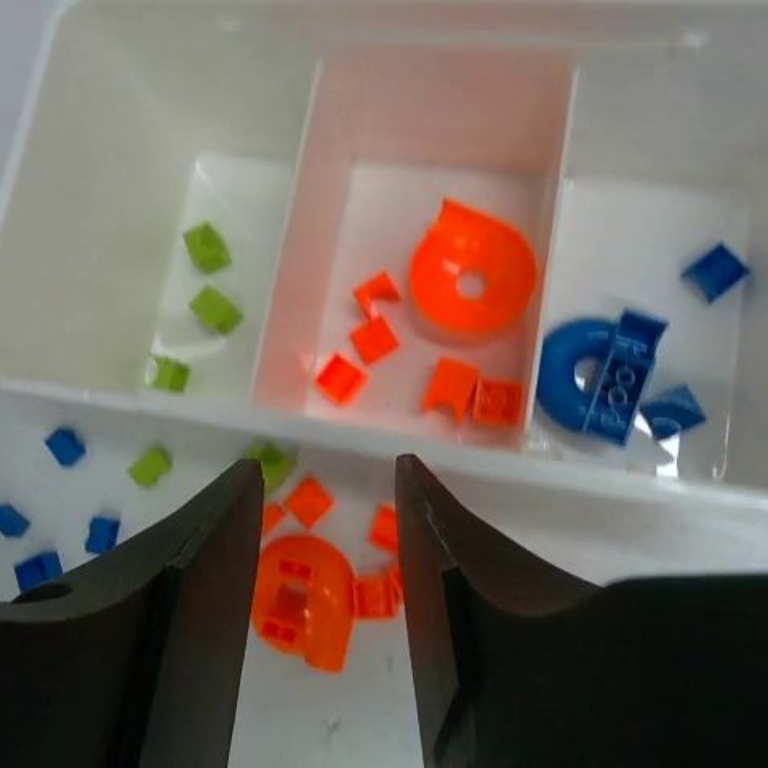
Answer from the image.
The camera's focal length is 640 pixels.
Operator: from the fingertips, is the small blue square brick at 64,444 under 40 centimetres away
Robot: Yes.
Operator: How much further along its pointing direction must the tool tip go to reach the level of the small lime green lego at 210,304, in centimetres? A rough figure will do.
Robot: 12 centimetres ahead.
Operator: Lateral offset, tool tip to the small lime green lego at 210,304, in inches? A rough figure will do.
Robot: From here, 2 inches left.
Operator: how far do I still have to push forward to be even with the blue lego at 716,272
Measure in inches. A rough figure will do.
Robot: Estimated 4 inches.
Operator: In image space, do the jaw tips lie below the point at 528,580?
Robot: No.
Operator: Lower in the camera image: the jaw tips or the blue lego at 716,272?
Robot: The jaw tips are lower in the camera image.
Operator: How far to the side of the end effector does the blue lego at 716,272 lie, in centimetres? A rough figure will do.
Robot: Looks like 14 centimetres right.
